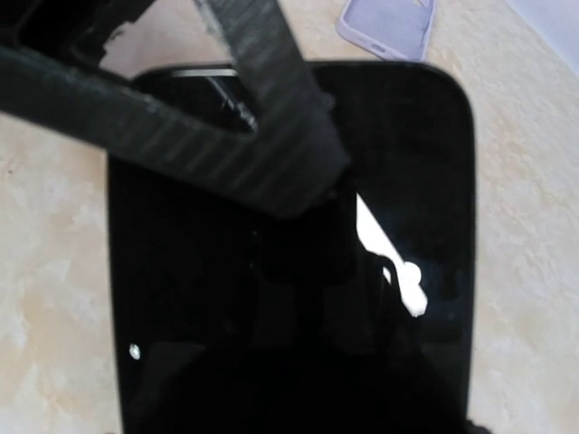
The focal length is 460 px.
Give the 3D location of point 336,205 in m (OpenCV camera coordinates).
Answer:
(0.009, -0.002, 0.083)

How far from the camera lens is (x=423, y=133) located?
8.0 cm

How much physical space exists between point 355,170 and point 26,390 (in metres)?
0.17

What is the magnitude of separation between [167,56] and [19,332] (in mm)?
185

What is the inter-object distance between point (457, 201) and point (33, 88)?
73 mm

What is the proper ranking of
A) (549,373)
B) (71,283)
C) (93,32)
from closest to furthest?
1. (93,32)
2. (71,283)
3. (549,373)

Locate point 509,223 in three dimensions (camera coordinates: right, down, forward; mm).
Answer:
(158, 5, 306)

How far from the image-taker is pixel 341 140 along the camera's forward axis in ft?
0.26

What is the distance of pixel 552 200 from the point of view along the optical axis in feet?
1.11

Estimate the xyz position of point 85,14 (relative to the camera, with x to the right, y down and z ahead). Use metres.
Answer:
(-0.043, -0.044, 0.090)

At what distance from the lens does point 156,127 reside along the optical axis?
0.224 ft

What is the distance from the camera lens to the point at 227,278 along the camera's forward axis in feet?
0.29

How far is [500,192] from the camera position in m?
0.32

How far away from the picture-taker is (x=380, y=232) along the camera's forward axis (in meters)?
0.08

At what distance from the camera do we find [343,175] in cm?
8.1

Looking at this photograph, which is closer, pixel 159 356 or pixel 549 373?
pixel 159 356

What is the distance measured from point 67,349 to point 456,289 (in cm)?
16.2

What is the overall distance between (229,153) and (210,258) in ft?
0.08

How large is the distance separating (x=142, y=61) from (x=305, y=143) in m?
0.23

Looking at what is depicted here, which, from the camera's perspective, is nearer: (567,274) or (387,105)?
(387,105)

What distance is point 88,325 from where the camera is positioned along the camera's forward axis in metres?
0.19

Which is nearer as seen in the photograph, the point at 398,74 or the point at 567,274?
the point at 398,74

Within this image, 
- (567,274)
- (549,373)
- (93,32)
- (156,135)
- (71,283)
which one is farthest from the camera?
(567,274)
